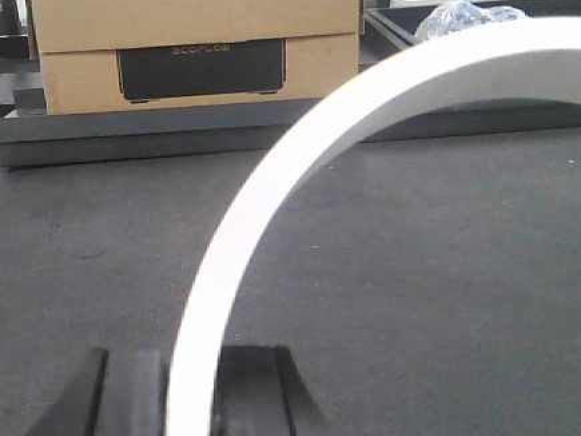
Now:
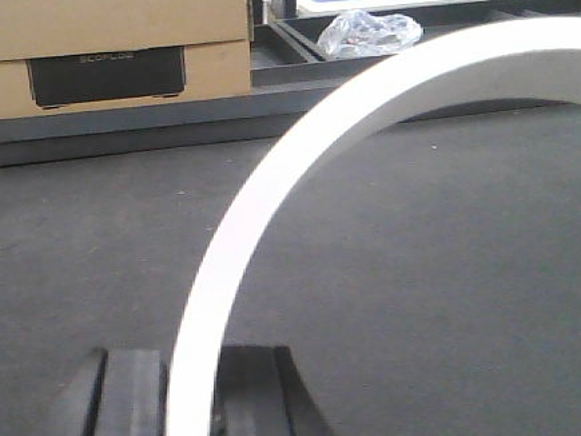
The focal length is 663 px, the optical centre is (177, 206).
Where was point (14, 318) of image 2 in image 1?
[102, 337]
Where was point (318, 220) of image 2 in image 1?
[439, 241]
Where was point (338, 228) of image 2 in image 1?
[464, 252]
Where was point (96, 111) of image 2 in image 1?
[187, 107]
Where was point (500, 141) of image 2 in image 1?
out of view
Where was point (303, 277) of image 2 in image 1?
[428, 310]
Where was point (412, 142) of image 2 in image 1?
[540, 153]
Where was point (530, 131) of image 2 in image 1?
out of view
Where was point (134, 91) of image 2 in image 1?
[228, 86]
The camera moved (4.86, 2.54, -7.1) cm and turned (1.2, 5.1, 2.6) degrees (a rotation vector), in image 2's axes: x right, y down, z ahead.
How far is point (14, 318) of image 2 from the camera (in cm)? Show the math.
In image 1: (102, 337)
Lens distortion: small
Without the rotation = (102, 337) rotated by (-1.2, -5.1, -2.6) degrees = (47, 358)
Disparity in y = 358 - 318 = 40 px
Pixels from centre = 358 - 206 = 152 px
Depth = (focal length × move down - pixels from centre × move ahead) / disparity = (663 × 2.54 - 152 × (-7.1)) / 40 = (1684.02 - (-1079.2)) / 40 = 2763.22 / 40 = 69.1 cm
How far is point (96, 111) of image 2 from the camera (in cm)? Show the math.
In image 1: (187, 107)
Lens distortion: small
Without the rotation = (187, 107) rotated by (-1.2, -5.1, -2.6) degrees = (124, 122)
Disparity in x = 124 - 96 = 28 px
Pixels from centre = 124 - 177 = -53 px
Depth = (focal length × move right - pixels from centre × move ahead) / disparity = (663 × 4.86 - (-53) × (-7.1)) / 28 = (3222.18 - 376.3) / 28 = 2845.88 / 28 = 101.6 cm
